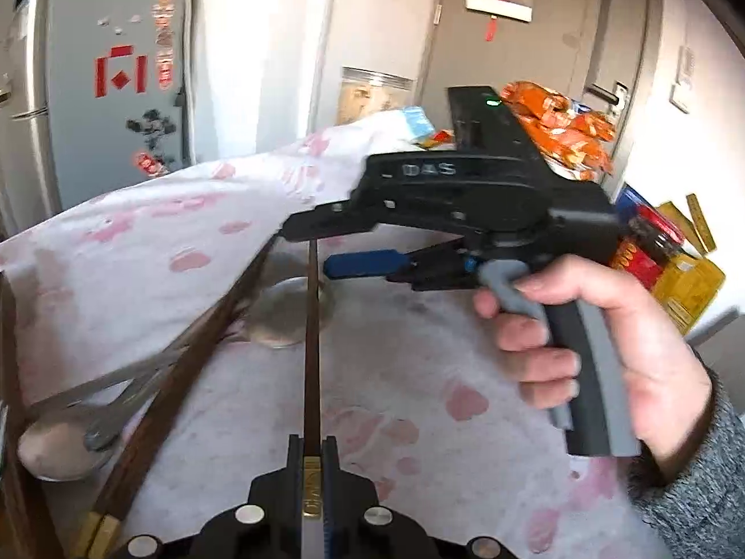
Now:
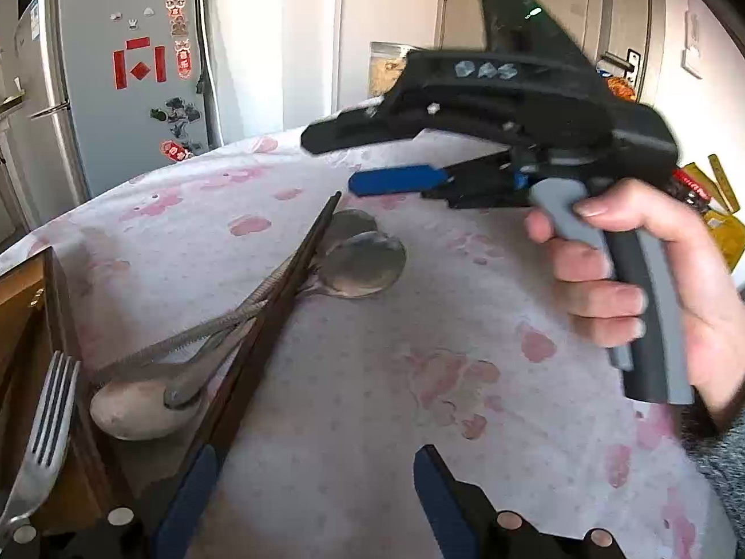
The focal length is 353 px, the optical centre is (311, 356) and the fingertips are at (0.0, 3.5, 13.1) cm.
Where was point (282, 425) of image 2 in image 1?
[187, 479]
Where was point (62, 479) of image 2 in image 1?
out of view
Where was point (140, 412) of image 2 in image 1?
[62, 452]
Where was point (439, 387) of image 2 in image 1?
[349, 447]
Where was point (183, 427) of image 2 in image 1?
[99, 470]
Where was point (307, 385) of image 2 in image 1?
[215, 438]
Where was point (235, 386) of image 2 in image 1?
[144, 437]
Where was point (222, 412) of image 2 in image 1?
[132, 460]
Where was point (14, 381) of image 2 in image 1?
out of view
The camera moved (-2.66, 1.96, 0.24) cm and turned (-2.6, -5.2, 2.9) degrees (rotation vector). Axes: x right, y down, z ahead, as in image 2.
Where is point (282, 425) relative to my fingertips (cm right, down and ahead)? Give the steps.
Same point in image 1: (187, 479)
Lens distortion: too large to triangulate
Estimated depth ≈ 14.5 cm
Right of the camera = (x - centre x) · depth / focal length = (282 - 311) · 14.5 / 353 = -1.2 cm
Down from the camera = (y - centre y) · depth / focal length = (425 - 356) · 14.5 / 353 = 2.8 cm
From the fingertips = (right, down, depth) - fingertips = (-1.2, 2.8, 14.5) - (0.0, 3.5, 13.1) = (-1.2, -0.7, 1.4) cm
Would the fingertips close on that exact spot? no
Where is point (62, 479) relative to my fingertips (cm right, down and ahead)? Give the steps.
Same point in image 1: out of view, so can't triangulate
Estimated depth ≈ 11.2 cm
Right of the camera ≈ -10.3 cm
Down from the camera ≈ 5.1 cm
From the fingertips = (right, down, depth) - fingertips = (-10.3, 5.1, 11.2) - (0.0, 3.5, 13.1) = (-10.3, 1.6, -1.9) cm
Would the fingertips close on that exact spot? no
